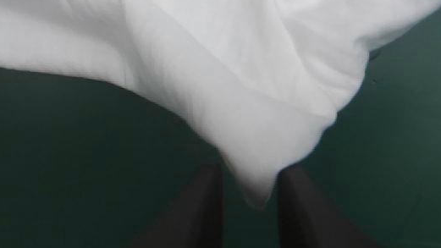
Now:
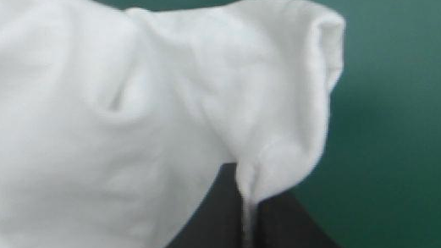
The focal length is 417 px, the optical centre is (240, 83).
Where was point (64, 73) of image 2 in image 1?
out of view
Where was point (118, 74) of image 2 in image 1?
out of view
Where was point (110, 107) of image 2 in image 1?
out of view
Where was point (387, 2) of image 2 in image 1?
out of view
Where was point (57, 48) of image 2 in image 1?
out of view
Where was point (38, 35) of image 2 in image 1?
out of view
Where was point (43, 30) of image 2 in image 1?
out of view
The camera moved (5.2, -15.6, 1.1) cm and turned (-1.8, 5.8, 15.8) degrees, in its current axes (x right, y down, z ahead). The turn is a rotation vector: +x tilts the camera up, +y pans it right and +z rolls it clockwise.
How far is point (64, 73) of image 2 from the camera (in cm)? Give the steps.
Same point in image 1: out of view, so can't triangulate
Depth ≈ 13.7 cm
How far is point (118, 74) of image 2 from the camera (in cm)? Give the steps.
Same point in image 1: out of view, so can't triangulate
Depth ≈ 13.7 cm
